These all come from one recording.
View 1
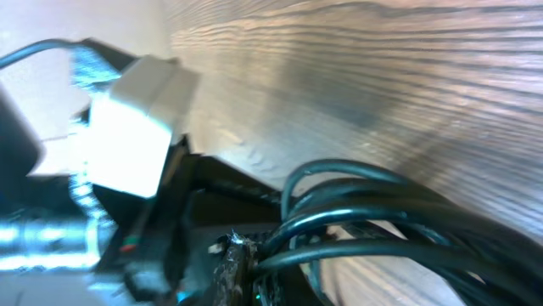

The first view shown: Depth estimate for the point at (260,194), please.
15.0 cm.
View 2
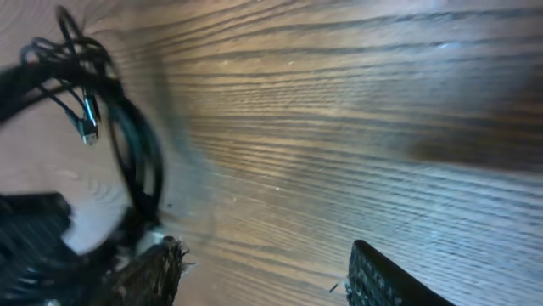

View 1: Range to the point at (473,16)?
11.6 cm.
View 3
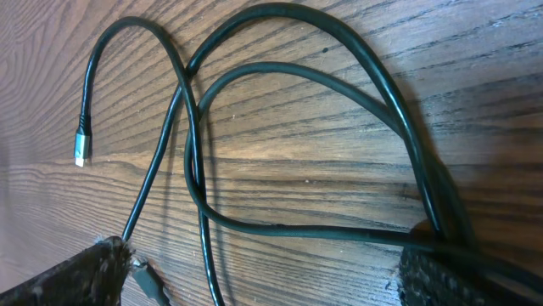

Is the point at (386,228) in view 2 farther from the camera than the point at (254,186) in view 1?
No.
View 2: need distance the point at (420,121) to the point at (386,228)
5.4 cm.
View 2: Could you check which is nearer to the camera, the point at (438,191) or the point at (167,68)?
The point at (438,191).
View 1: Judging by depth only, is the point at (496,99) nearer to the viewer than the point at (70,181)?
Yes.
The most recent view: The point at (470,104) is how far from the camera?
8.0 cm.
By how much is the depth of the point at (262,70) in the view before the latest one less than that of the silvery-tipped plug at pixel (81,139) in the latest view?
8.0 cm.
